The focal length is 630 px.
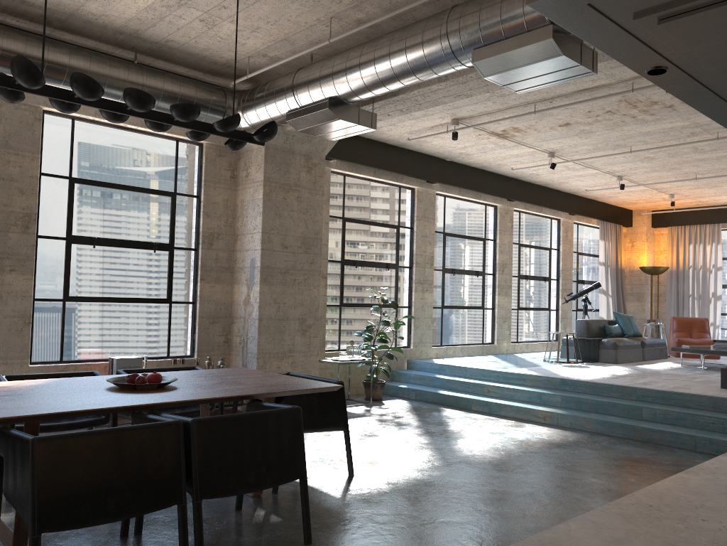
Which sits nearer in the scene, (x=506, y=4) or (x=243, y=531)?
(x=243, y=531)

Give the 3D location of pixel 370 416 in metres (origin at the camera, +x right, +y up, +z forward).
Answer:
(0.08, -1.68, 7.38)

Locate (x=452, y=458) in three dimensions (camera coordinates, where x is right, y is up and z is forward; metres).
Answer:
(0.78, -1.62, 5.50)

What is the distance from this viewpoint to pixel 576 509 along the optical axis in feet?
13.8

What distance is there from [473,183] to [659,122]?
11.1ft

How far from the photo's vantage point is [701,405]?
21.9 ft

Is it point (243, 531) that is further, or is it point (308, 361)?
point (308, 361)

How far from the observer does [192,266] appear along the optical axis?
7.38 m

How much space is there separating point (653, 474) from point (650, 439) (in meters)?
1.30

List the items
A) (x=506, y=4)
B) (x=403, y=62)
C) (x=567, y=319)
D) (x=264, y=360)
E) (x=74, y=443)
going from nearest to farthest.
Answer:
(x=74, y=443), (x=506, y=4), (x=403, y=62), (x=264, y=360), (x=567, y=319)

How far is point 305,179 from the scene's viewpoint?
7727 millimetres

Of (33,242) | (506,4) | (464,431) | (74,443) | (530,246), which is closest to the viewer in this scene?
(74,443)

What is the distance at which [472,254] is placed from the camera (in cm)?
1106

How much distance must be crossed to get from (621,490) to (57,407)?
3899 millimetres

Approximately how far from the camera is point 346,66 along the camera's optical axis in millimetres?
5529

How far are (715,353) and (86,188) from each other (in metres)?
8.73

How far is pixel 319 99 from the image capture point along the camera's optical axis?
5936 mm

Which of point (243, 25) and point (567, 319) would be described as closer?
point (243, 25)

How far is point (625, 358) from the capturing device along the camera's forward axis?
33.5ft

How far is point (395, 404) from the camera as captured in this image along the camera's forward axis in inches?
327

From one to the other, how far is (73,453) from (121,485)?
0.88 feet

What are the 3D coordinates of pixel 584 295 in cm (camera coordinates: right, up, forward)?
(437, -44, 1245)

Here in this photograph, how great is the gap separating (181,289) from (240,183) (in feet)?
4.81
